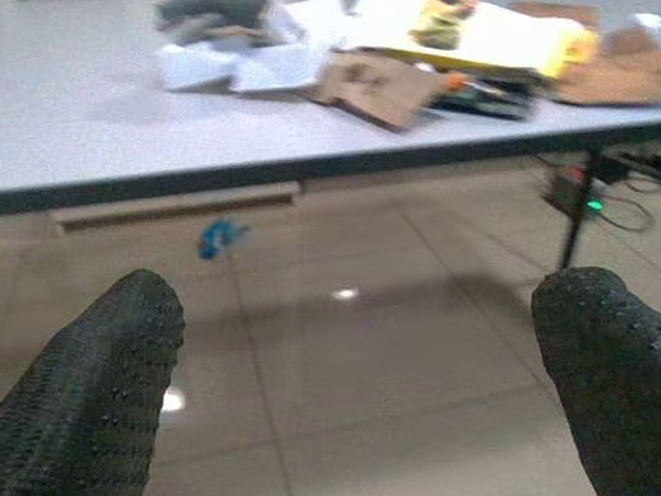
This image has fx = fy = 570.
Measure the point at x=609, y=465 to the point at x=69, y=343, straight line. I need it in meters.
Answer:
0.076 m
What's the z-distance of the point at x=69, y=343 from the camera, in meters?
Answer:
0.073 m
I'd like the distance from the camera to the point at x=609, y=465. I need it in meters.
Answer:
0.080 m
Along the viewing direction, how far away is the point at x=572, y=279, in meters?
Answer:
0.095 m
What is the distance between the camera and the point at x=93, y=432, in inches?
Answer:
2.6 in
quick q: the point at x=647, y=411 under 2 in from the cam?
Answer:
no
